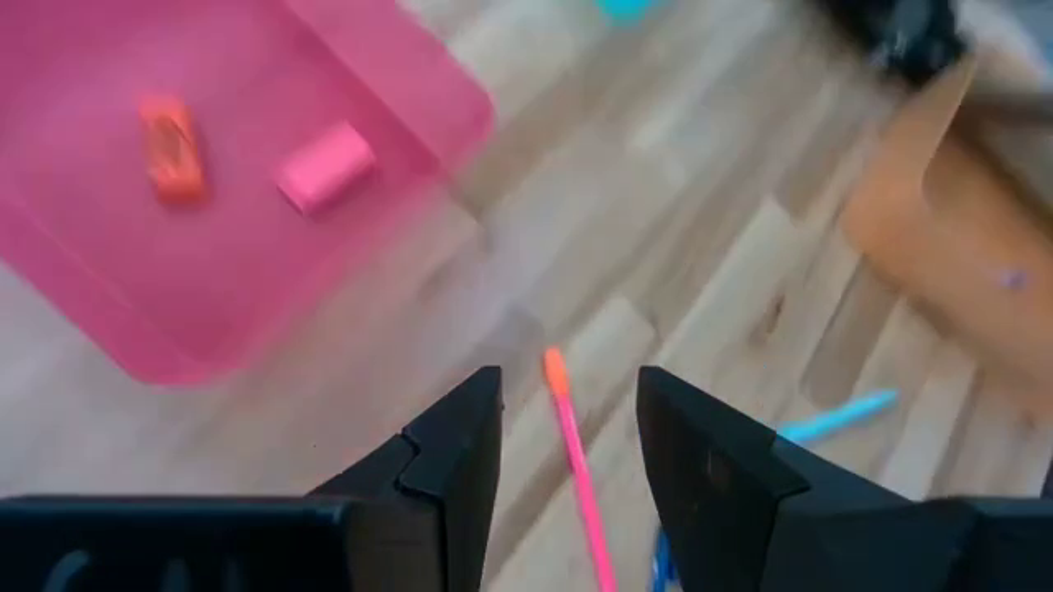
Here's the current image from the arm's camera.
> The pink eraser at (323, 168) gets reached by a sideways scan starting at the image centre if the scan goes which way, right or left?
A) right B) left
B
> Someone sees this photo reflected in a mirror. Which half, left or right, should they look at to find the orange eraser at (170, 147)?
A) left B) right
B
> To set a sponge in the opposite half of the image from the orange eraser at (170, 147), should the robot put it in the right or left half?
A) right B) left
A
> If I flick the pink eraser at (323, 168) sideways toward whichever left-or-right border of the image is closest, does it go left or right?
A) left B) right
A
